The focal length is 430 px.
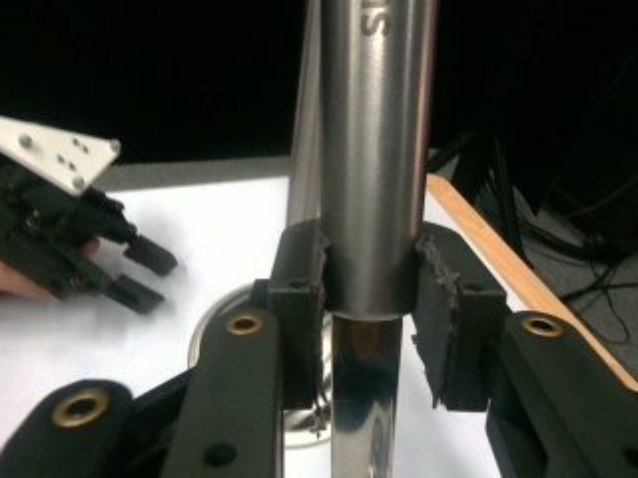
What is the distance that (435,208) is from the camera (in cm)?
50.4

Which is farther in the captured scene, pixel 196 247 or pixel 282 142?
pixel 282 142

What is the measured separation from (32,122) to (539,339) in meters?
1.395

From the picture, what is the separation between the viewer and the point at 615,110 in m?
1.309

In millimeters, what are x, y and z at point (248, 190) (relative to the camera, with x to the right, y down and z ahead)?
(-80, -55, 493)

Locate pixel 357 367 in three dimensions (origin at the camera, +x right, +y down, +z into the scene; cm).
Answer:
(0.9, 3.0, 10.1)

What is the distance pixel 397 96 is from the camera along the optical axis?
0.271 feet

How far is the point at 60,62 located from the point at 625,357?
5.511 feet

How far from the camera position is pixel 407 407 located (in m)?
0.316

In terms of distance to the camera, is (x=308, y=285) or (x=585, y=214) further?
(x=585, y=214)

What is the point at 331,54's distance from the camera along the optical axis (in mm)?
84

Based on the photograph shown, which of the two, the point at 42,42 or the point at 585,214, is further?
the point at 585,214

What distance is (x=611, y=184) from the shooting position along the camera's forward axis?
1368 millimetres

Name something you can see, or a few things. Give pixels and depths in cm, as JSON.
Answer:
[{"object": "handle", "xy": [379, 150], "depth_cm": 8.5}]

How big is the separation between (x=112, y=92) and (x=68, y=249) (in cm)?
102.8

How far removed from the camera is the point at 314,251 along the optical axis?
88 mm

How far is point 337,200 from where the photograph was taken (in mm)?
91

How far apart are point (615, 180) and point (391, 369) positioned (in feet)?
5.141
